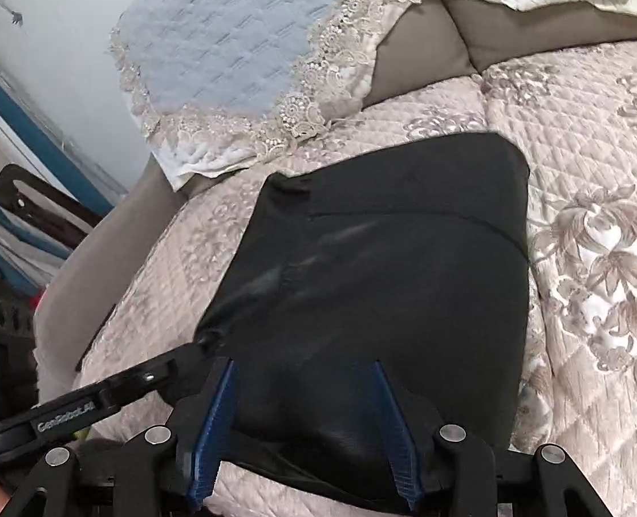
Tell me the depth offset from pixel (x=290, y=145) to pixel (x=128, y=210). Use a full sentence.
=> Pixel (x=128, y=210) is farther from the camera than pixel (x=290, y=145) by 11.3 centimeters.
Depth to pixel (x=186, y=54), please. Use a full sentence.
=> The depth of pixel (x=186, y=54) is 59.5 centimeters.
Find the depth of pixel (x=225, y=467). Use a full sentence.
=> By my estimate, pixel (x=225, y=467) is 23.1 centimeters from the camera.
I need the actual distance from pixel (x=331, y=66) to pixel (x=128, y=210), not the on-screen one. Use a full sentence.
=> The distance separating pixel (x=331, y=66) and pixel (x=128, y=210) is roughly 54.6 centimeters.
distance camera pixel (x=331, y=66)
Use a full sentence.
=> The camera sees pixel (x=331, y=66) at a depth of 51.1 centimeters.
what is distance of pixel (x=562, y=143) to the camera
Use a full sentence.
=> In this image, the depth of pixel (x=562, y=143) is roughly 26.9 centimeters.
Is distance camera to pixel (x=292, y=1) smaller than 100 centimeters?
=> Yep.
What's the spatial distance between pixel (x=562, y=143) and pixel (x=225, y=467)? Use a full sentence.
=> The distance of pixel (x=562, y=143) from pixel (x=225, y=467) is about 41.7 centimeters.
